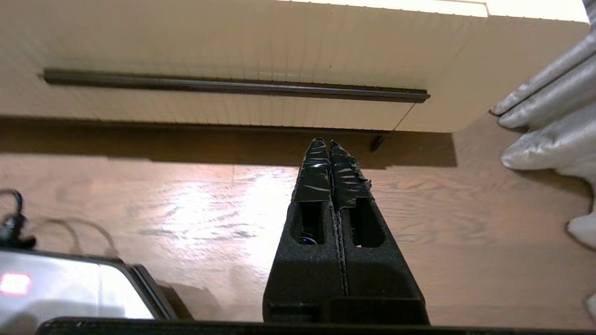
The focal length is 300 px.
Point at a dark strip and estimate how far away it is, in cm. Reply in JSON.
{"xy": [233, 87], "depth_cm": 46.9}
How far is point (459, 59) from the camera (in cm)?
41.3
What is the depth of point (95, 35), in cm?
38.0
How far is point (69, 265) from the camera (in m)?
0.38
